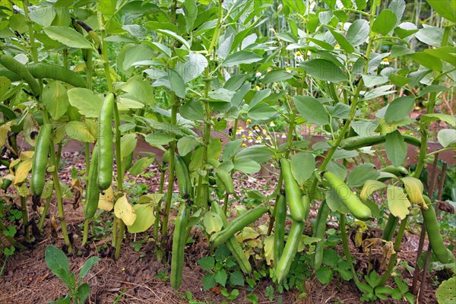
How long do you think the yellowing leaf near <397, 201> is? [mm]
=> Roughly 66 mm.
To pick up the green bean pod near <106, 143>, how wide is it across? [mm]
=> Roughly 25 mm.
What's the overall length of the green leaf near <68, 36>? [mm]
=> Roughly 97 mm.
the yellowing leaf near <397, 201> broader than 18 mm
=> Yes.
I'd like to know the width of the plant stem near <347, 248>. [mm]
=> Roughly 12 mm.
